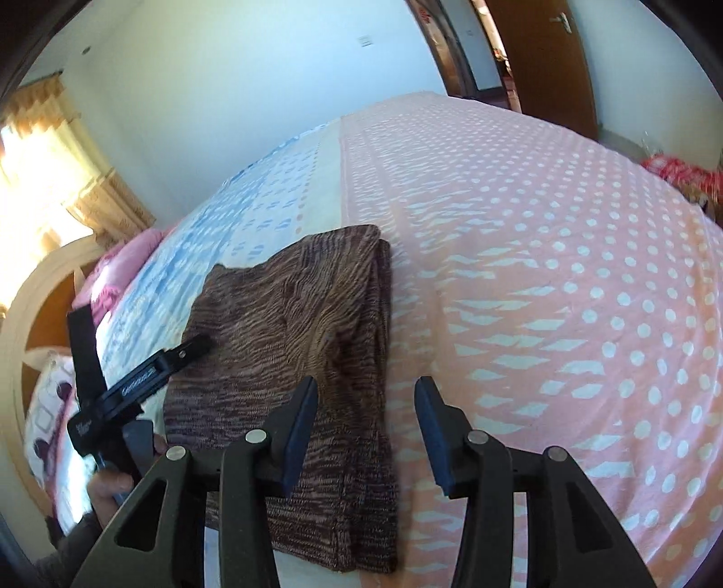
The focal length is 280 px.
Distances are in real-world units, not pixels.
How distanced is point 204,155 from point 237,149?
0.312 metres

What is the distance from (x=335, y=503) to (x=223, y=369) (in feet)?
0.454

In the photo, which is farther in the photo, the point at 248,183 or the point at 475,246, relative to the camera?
the point at 248,183

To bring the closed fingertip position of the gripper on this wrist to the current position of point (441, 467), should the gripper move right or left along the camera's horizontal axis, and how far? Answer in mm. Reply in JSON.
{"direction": "right", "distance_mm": 22}

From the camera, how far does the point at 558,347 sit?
124mm

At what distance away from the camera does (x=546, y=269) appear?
0.156 meters

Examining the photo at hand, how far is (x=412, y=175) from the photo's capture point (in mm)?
323

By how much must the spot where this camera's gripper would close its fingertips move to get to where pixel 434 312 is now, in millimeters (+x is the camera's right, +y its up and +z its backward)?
(44, 36, -47)

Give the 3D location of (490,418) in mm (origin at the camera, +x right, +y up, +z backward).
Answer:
(63, -53, -120)

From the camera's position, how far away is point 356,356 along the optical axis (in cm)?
15.5

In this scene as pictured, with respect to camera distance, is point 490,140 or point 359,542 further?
point 490,140

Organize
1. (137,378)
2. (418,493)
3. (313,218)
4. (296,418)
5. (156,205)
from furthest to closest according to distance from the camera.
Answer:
(156,205), (313,218), (137,378), (418,493), (296,418)

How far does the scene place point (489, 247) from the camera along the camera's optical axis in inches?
7.50

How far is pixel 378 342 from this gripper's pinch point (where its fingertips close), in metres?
0.048

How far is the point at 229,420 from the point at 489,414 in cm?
16.3

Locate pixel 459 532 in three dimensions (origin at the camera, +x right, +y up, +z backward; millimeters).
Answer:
(43, -101, -91)

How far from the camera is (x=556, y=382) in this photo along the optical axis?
0.114 m

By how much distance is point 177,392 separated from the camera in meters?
0.188

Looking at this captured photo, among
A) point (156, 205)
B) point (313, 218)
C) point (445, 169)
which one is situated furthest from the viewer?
point (156, 205)

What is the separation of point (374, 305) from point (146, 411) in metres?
0.317

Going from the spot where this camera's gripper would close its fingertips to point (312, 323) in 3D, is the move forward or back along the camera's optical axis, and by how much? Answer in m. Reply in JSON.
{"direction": "forward", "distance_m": 0.054}

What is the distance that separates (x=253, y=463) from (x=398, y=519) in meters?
0.086

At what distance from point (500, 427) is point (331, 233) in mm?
204

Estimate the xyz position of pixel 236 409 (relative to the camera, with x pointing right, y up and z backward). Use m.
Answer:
(-0.088, -0.067, -0.168)

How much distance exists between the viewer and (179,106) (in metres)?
1.395

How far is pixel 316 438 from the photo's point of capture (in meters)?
0.132

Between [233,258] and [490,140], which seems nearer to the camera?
[490,140]
